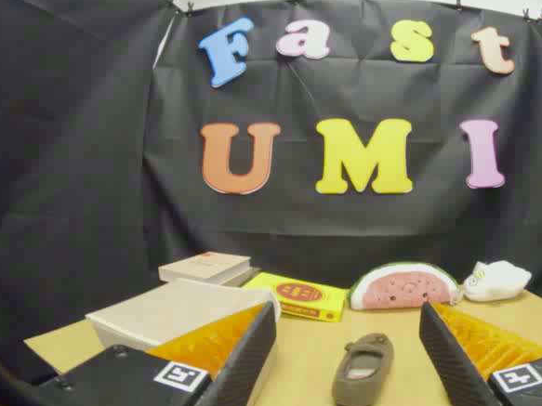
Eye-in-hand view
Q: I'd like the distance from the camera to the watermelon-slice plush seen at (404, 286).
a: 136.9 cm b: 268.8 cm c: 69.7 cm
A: c
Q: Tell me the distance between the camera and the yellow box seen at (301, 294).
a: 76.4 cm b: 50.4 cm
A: a
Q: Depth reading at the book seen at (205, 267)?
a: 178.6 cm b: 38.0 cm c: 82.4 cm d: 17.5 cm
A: c
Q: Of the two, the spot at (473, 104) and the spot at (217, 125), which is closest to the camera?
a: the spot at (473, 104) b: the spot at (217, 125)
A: a
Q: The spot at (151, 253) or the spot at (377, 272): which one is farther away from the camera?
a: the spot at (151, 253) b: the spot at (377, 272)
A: a
